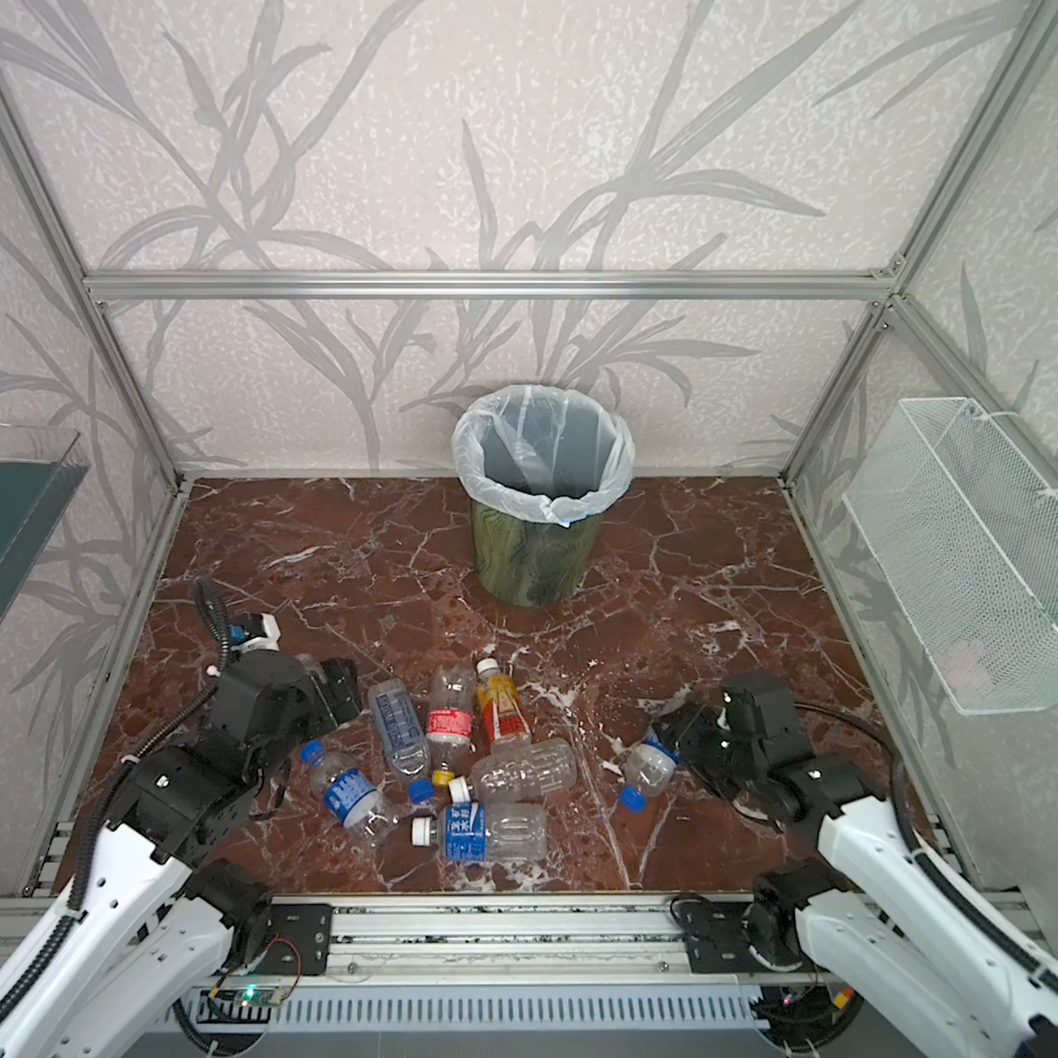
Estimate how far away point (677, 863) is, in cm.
80.7
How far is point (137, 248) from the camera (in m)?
0.94
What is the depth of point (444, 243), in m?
0.95
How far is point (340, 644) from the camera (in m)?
1.01
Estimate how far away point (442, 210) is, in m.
0.91
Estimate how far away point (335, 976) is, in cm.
73.5
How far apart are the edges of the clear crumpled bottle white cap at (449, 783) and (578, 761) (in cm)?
16.8
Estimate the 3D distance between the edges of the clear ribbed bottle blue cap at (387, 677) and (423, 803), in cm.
17.4
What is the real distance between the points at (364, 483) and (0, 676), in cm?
63.9
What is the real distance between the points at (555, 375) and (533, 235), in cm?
25.2
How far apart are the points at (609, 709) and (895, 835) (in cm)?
42.8
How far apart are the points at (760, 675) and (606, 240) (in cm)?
64.3
